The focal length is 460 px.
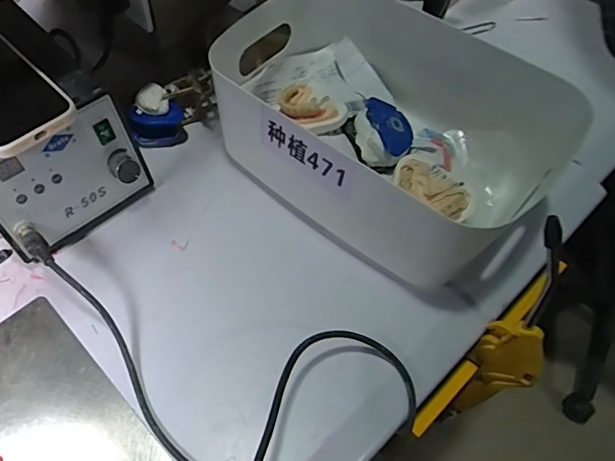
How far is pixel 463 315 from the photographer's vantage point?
0.43 meters

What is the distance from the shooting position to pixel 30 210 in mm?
383

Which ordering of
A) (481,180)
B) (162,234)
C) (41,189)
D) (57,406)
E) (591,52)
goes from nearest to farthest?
(57,406) → (41,189) → (162,234) → (481,180) → (591,52)

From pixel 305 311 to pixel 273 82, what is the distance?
0.874 ft

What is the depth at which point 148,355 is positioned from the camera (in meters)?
0.38

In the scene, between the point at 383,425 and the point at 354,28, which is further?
the point at 354,28

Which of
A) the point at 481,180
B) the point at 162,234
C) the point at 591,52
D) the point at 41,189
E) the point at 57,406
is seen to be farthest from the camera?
the point at 591,52

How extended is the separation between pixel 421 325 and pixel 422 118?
9.75 inches

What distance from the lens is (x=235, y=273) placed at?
0.43 meters

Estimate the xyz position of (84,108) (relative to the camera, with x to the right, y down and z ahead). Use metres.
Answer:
(-0.189, -0.103, 0.381)

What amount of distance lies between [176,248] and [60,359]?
144mm

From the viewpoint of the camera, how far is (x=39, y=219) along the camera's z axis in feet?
1.28

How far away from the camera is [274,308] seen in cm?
40.8

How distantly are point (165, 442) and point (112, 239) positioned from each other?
0.662 ft

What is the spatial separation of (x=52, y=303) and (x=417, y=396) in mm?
330

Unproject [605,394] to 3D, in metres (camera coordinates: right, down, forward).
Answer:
(0.802, 0.451, 1.324)

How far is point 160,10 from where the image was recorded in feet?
1.63

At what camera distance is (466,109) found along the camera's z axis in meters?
0.52

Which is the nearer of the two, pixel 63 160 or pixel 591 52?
pixel 63 160

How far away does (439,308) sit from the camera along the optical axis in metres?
0.42

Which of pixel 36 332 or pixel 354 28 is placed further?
pixel 354 28

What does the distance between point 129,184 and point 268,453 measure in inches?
11.01

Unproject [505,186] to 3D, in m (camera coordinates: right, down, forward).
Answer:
(0.191, -0.041, 0.484)
